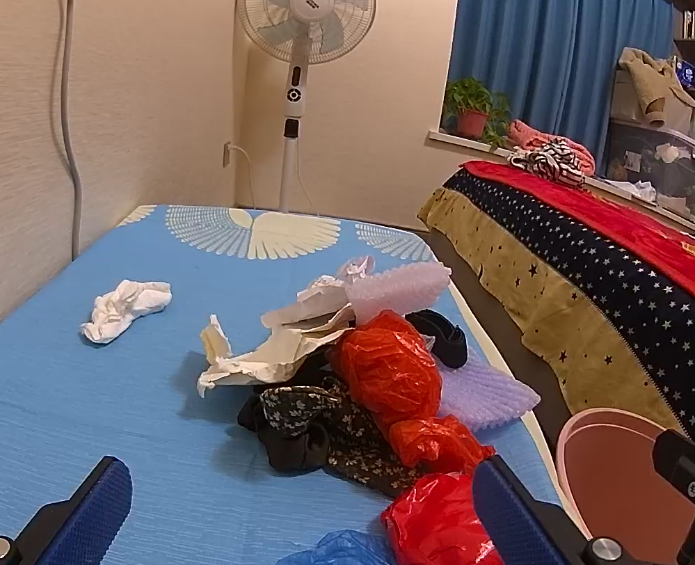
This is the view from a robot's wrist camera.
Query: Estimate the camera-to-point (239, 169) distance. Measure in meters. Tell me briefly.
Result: 1.66 metres from the camera.
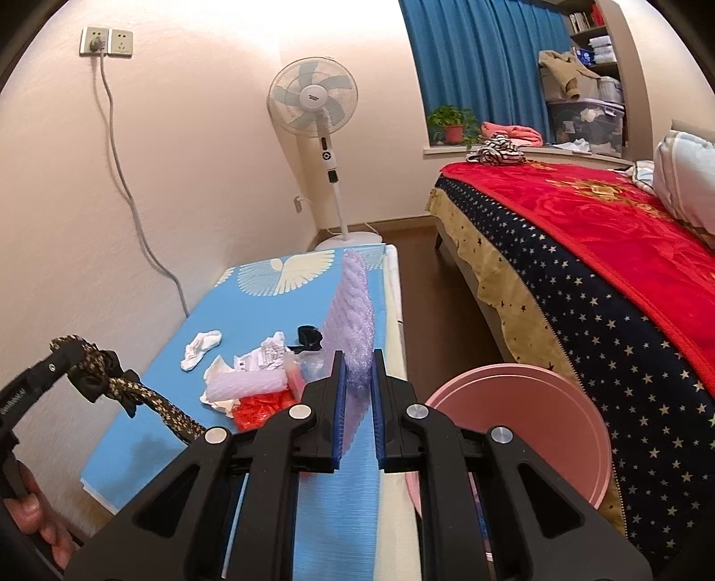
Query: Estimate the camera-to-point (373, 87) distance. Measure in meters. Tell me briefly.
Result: 1.27 metres from the camera.
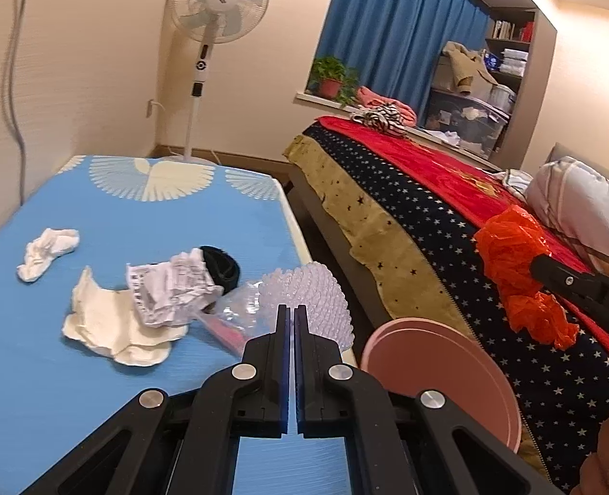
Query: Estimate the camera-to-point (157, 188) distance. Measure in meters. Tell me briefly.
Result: 0.49 metres from the camera.
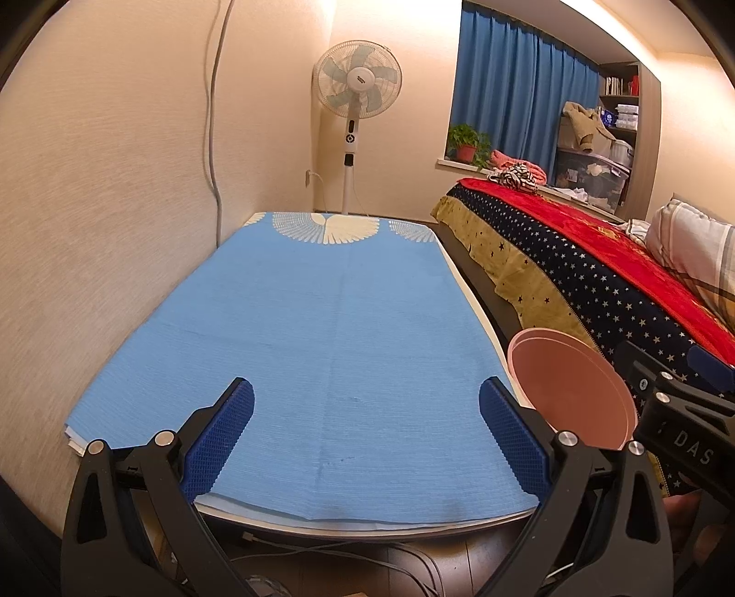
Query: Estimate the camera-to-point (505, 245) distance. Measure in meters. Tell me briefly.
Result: 0.75 metres from the camera.
